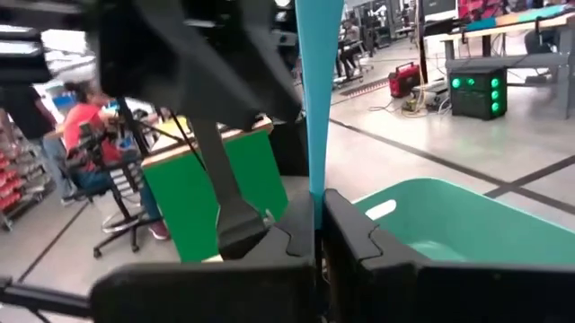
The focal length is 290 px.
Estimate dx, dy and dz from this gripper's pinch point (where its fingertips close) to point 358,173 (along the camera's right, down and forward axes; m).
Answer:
(0.599, 0.103, 2.412)

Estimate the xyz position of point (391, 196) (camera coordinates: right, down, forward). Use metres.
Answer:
(0.168, 0.059, 0.473)

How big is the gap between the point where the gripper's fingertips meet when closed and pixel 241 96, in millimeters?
50

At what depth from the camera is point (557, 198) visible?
5.330ft

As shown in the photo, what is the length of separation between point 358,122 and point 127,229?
281.5cm

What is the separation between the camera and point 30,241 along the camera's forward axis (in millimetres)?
3066

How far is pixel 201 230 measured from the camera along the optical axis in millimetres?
1736

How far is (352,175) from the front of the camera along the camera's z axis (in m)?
2.510

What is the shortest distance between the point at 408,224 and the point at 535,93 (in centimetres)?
358.4

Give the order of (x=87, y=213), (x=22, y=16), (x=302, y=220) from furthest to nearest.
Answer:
1. (x=87, y=213)
2. (x=22, y=16)
3. (x=302, y=220)

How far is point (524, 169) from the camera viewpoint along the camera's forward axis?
1.949m

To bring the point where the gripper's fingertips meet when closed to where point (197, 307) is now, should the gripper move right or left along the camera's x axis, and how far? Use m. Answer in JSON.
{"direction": "left", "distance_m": 0.022}

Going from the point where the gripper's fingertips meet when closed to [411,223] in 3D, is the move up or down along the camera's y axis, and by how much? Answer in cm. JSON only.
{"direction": "down", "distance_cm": 8.8}

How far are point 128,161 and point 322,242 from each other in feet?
6.493

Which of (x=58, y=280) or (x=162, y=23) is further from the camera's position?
(x=58, y=280)

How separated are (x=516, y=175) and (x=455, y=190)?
195.4 cm

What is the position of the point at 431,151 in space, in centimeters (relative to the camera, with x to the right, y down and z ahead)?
(125.7, -7.2, 253.9)

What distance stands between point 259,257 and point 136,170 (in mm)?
2011

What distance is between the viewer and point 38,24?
0.387 feet

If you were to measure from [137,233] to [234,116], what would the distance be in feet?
9.286

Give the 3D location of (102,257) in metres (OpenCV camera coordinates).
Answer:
(-1.485, 0.789, 2.347)

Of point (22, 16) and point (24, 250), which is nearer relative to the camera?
point (22, 16)

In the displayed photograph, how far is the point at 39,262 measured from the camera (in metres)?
2.573

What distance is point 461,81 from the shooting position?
292.7 centimetres

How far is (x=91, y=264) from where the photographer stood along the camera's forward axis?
2.299 m

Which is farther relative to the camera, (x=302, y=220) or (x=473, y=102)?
(x=473, y=102)

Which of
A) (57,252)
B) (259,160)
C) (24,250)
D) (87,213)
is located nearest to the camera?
(259,160)
